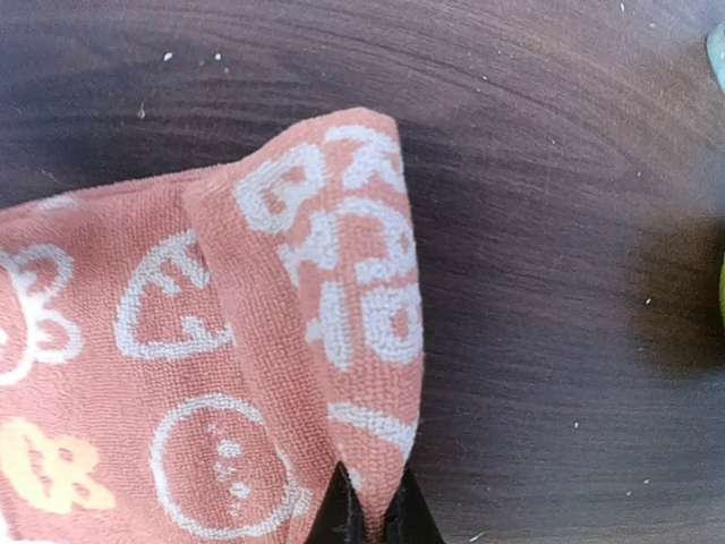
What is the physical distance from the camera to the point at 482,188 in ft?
0.417

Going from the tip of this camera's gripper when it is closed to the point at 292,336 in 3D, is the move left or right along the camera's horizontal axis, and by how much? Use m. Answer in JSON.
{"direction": "left", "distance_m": 0.021}

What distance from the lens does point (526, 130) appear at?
0.429 ft

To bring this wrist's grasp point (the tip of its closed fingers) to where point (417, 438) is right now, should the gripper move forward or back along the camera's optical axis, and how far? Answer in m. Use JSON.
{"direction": "forward", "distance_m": 0.026}

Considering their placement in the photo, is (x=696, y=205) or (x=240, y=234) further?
(x=696, y=205)

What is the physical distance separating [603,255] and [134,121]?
18.5 cm

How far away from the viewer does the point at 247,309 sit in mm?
100

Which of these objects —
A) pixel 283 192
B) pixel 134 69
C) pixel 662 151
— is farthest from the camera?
pixel 662 151

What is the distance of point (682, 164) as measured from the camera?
0.140 meters

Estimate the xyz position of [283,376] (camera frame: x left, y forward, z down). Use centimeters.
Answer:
(2.2, 9.8, 2.9)

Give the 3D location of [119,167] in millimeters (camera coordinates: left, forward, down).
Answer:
(89, 115, -37)

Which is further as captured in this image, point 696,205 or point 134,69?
point 696,205

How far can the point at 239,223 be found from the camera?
9.6cm

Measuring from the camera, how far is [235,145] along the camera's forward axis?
120 millimetres

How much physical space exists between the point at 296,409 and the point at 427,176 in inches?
3.30

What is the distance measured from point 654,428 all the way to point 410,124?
0.166 meters

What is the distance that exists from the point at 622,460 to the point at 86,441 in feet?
0.670

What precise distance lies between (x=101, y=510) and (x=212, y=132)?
13.8 centimetres

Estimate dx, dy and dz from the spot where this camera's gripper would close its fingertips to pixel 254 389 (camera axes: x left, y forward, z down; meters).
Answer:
(0.034, 0.010, -0.021)

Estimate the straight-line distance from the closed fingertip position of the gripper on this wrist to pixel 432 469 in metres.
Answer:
0.036

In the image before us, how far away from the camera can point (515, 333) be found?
0.124 meters

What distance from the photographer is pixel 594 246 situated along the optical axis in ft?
0.427

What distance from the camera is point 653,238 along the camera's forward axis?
134 mm

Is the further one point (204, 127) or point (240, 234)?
point (204, 127)

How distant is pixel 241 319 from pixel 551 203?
112 mm

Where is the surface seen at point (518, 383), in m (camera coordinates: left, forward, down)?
(-0.052, 0.123, 0.040)

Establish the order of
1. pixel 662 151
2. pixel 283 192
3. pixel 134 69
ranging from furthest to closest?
pixel 662 151 → pixel 134 69 → pixel 283 192
